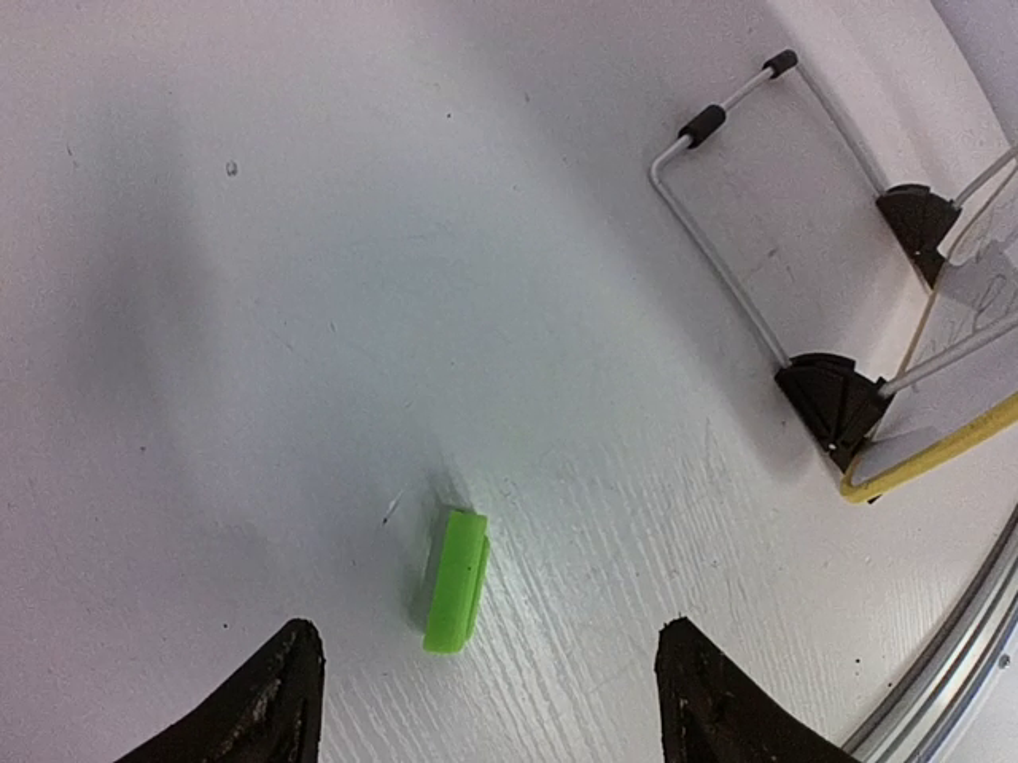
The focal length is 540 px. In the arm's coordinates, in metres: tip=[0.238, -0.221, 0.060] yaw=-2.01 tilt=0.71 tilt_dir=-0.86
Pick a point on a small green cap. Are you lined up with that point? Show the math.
Small green cap: pixel (455, 579)
Where the gripper would land if lowered vertically: (435, 591)
Error right in the image ≈ 0.005 m
Error up in the image ≈ 0.003 m
Image right, in the arm's axes = (cos(yaw), sin(yaw)) = (cos(-2.01), sin(-2.01)) = (-0.425, -0.905)
Image up, in the arm's axes = (-sin(yaw), cos(yaw)) = (0.905, -0.425)
Move = error right × image right + error up × image up = 0.005 × (-0.425, -0.905) + 0.003 × (0.905, -0.425) = (0.001, -0.006) m
Target = tip + move = (0.238, -0.221) + (0.001, -0.006) = (0.239, -0.227) m
Length of the move = √(0.001² + (-0.006)²) = 0.006 m
Lined up (within 0.02 m)? 0.006 < 0.02, so yes
